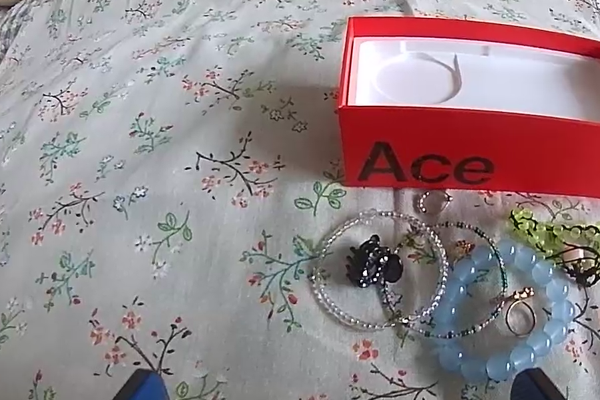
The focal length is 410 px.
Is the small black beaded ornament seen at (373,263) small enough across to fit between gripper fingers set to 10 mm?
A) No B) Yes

A

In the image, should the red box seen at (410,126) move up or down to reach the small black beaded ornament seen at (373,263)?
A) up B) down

B

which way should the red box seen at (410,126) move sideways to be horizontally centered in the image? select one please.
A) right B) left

B

